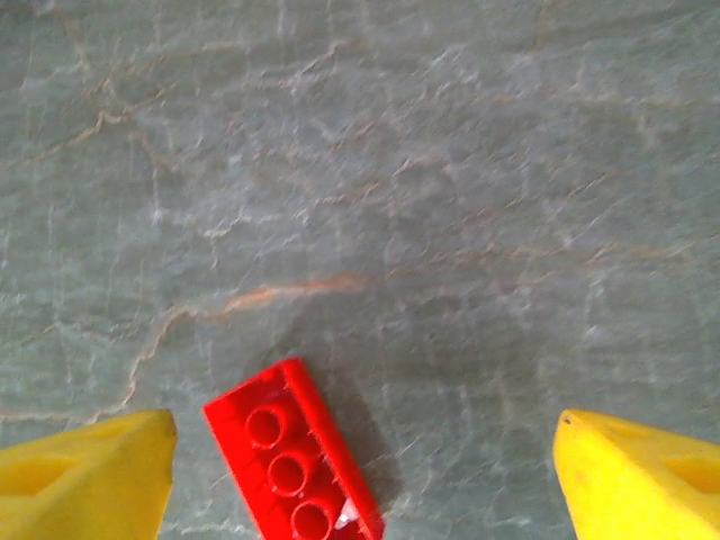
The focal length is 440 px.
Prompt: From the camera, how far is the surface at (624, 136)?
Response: 0.155 m

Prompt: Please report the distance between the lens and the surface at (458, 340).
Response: 0.155 m

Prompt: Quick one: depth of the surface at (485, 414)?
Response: 0.150 m

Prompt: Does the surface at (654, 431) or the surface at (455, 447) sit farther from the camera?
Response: the surface at (455, 447)

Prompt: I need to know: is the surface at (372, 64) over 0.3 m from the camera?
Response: nope

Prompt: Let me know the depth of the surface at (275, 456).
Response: 0.145 m

